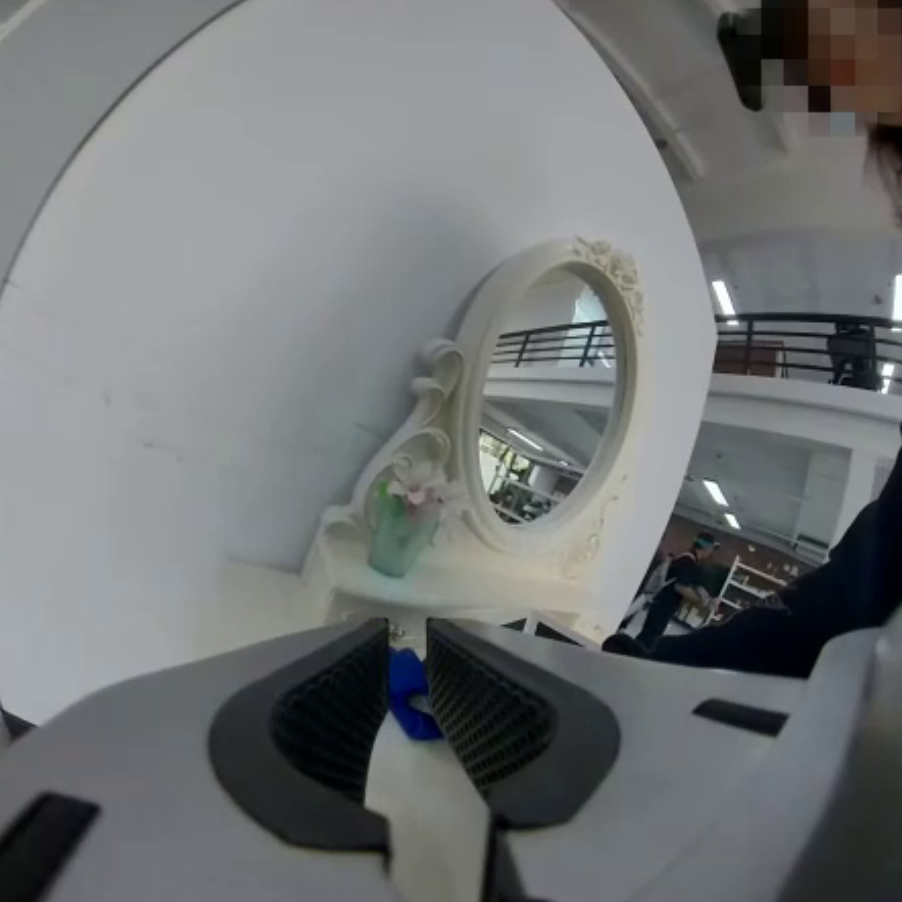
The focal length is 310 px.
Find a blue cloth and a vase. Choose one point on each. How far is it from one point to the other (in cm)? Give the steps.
Blue cloth: at (407, 676), depth ≈ 27.3 cm
Vase: at (407, 527), depth ≈ 37.6 cm
Offset across the image ≈ 13.5 cm
Depth offset = 37.6 − 27.3 = 10.3 cm
Straight-line distance = √(offset across the image² + depth offset²) = √(13.5² + 10.3²) = 17.0 cm
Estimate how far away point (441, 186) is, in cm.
40.0
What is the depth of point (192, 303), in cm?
32.7
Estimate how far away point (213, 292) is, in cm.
33.5
